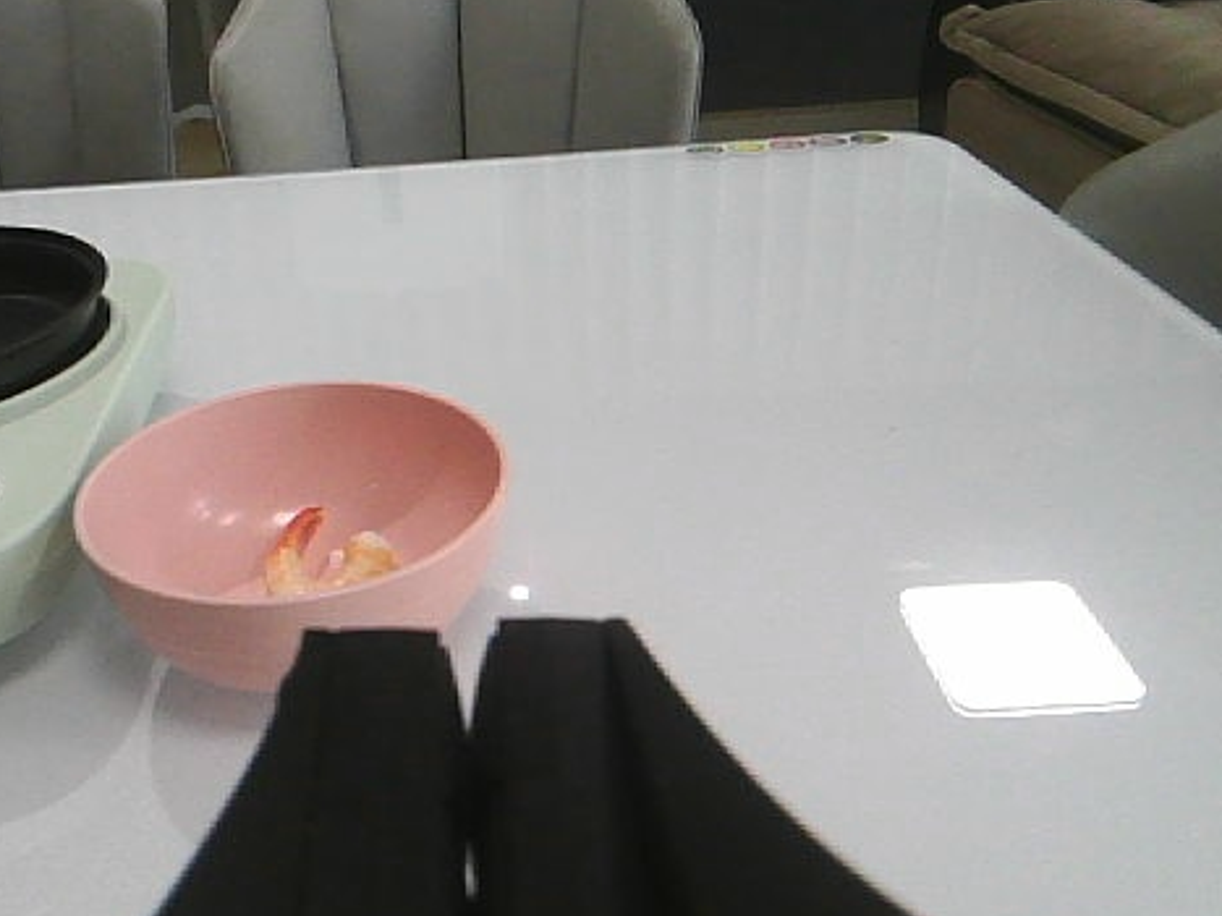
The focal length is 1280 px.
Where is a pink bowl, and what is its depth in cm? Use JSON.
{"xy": [179, 514], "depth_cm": 43.2}
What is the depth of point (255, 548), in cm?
44.4
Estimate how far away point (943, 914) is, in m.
0.309
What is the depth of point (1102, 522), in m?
0.453
